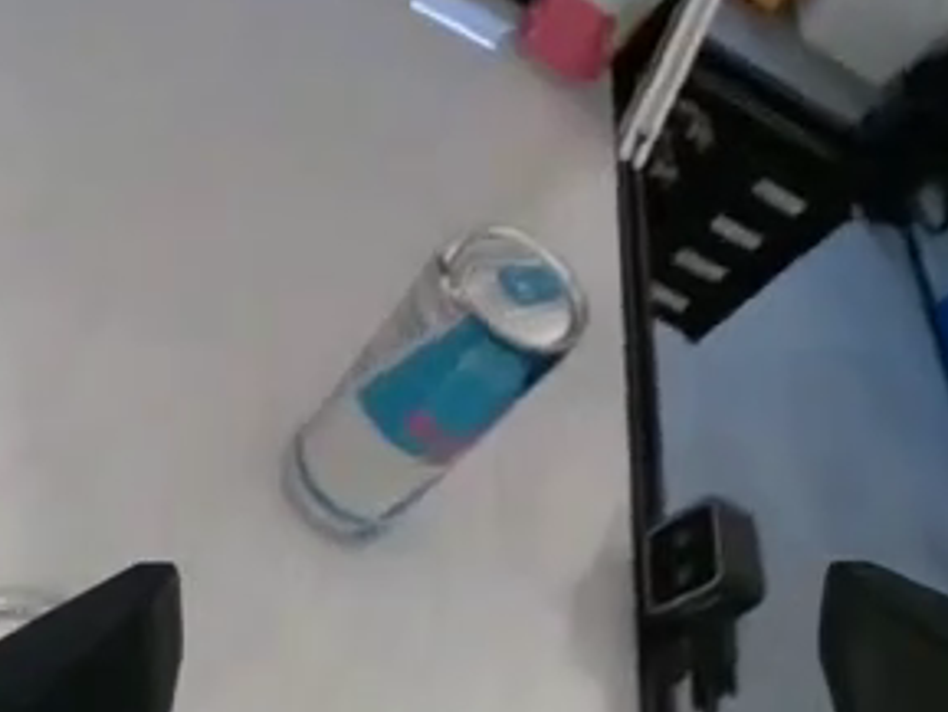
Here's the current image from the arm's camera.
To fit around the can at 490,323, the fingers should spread 4.9 cm.
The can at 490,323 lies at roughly 32.1 cm from the camera.
